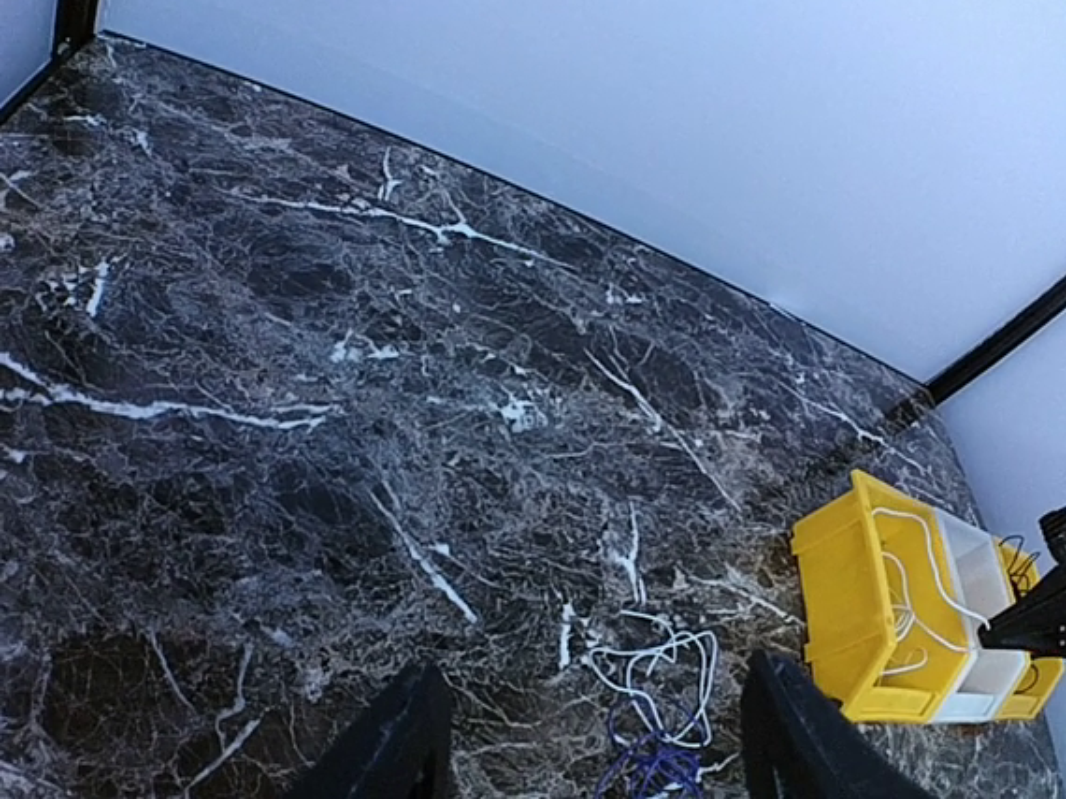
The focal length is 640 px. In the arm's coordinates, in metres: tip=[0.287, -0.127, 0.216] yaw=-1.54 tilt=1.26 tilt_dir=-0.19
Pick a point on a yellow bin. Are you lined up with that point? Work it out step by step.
Yellow bin: pixel (849, 582)
Where the gripper would land if it went straight down: (321, 769)
Offset right in the image ≈ 0.328 m
Offset up in the image ≈ 0.144 m
Image right, in the arm's axes = (cos(yaw), sin(yaw)) = (cos(-1.54), sin(-1.54)) = (0.031, -1.000)
Image up, in the arm's axes = (-sin(yaw), cos(yaw)) = (1.000, 0.031)
Move = offset right × image right + offset up × image up = 0.328 × (0.031, -1.000) + 0.144 × (1.000, 0.031) = (0.154, -0.324) m
Goal = tip + move = (0.287, -0.127) + (0.154, -0.324) = (0.441, -0.451) m
Distance to move = √(0.154² + (-0.324)²) = 0.359 m
Lined up (within 0.02 m)? 0.359 ≥ 0.02, so no
